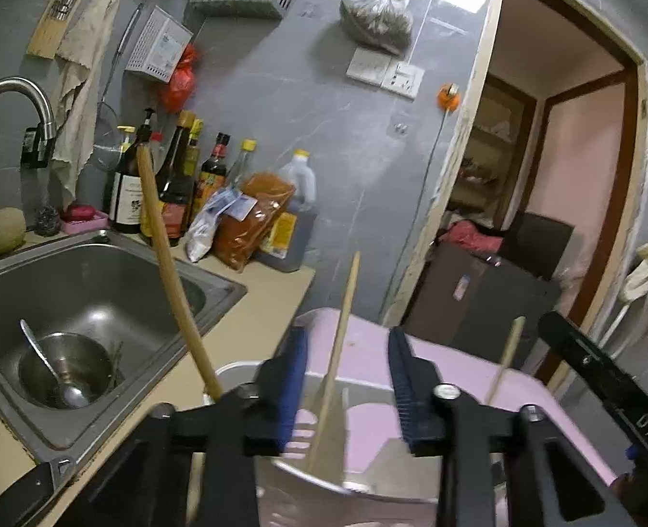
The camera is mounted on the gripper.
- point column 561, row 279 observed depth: 103.5 centimetres.
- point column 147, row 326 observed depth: 46.7 centimetres.
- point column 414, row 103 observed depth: 59.5 centimetres.
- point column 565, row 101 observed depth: 118.1 centimetres.
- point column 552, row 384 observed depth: 77.1 centimetres.
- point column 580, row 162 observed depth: 103.7 centimetres.
